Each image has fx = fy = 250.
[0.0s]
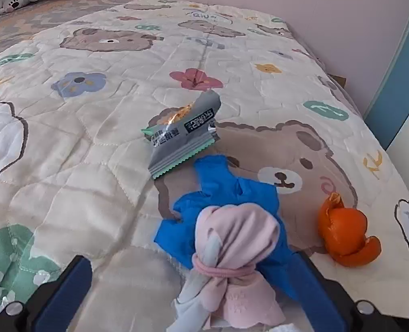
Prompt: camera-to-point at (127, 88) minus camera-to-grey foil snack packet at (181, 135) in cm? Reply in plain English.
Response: Close to 11.8 centimeters.

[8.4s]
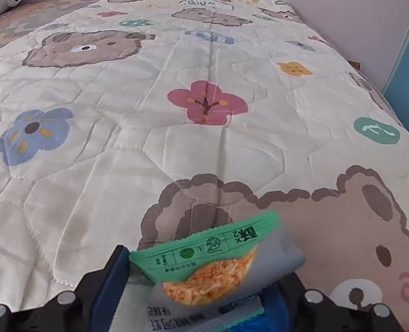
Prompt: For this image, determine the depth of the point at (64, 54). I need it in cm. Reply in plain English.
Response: The camera is 32.5 centimeters from the point at (64, 54).

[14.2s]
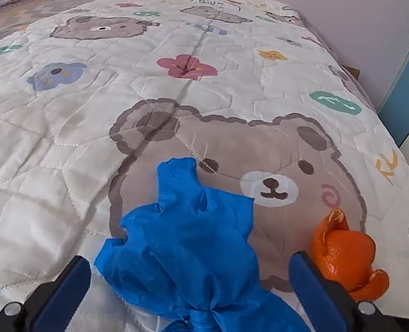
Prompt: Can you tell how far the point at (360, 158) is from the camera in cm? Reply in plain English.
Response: It's 25.2 centimeters away.

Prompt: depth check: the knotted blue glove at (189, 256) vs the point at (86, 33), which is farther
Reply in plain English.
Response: The point at (86, 33) is the farther one.

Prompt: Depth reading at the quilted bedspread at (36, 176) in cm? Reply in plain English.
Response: About 15.4 centimeters.

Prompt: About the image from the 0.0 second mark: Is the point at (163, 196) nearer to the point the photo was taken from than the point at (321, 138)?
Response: yes

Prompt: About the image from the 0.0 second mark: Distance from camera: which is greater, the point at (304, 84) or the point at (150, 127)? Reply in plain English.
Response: The point at (304, 84) is the more distant one.

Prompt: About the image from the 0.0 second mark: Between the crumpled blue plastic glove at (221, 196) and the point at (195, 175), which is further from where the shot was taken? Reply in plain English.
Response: The point at (195, 175) is further away.

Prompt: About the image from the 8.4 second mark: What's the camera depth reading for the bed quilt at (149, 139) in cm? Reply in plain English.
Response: The camera is 19.6 centimeters from the bed quilt at (149, 139).

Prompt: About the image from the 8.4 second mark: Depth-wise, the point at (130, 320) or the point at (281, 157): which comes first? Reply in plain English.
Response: The point at (130, 320) is closer to the camera.

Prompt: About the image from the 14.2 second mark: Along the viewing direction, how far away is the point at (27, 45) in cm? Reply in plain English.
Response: Roughly 34.7 centimeters.

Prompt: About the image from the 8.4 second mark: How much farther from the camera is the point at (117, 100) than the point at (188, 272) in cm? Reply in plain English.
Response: by 14.3 centimeters

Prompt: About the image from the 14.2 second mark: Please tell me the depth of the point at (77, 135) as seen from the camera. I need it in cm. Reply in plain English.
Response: 18.9 centimeters, roughly.

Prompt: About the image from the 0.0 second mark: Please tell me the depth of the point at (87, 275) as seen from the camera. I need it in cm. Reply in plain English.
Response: I'd estimate 9.6 centimeters.

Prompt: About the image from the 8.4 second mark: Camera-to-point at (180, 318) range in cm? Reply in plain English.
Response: The point at (180, 318) sits about 7.9 centimeters away.

